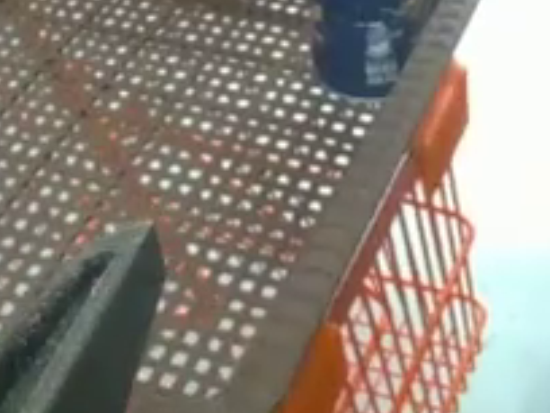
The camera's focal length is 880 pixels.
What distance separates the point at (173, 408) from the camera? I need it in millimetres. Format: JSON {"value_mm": 279}
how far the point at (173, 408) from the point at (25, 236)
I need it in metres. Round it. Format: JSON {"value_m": 0.18}
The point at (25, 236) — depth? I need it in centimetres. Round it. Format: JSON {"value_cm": 44}
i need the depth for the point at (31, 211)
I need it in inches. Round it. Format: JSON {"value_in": 18}
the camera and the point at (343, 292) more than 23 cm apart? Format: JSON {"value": true}
